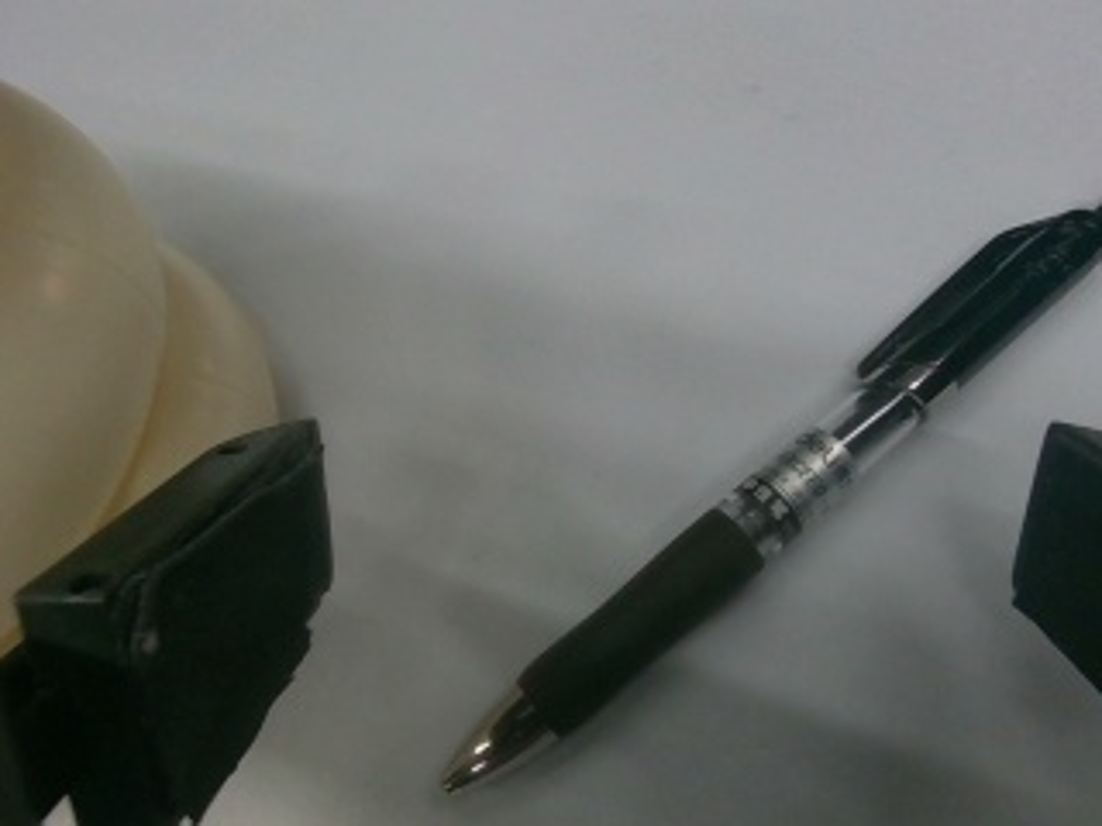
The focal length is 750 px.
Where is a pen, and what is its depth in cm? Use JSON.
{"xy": [1003, 287], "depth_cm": 12.6}
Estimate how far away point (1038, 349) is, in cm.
12.9
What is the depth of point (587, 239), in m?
0.15
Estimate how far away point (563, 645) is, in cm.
10.7
